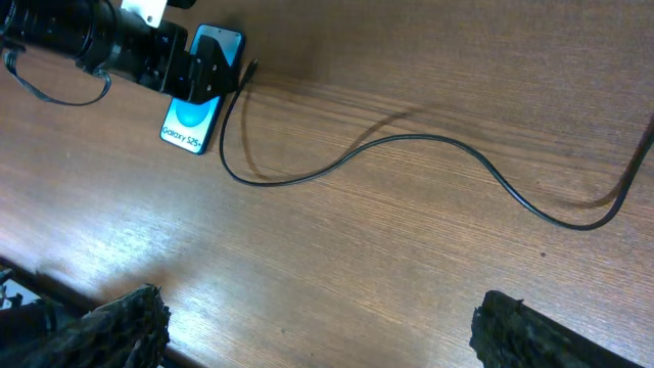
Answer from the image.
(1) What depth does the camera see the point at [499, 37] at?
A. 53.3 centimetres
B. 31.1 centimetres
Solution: B.
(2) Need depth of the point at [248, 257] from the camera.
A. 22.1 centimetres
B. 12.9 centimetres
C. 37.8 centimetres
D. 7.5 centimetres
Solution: C.
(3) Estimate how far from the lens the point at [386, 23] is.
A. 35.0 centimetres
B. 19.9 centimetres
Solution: A.
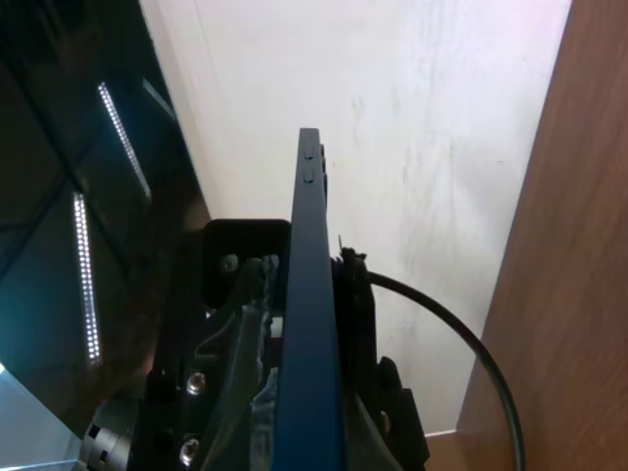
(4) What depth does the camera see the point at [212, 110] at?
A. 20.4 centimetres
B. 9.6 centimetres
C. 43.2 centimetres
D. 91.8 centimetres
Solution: C.
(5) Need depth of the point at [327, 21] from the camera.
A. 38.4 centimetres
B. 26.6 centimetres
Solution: A.
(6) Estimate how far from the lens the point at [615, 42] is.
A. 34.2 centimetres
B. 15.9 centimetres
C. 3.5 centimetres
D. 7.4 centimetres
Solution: A.
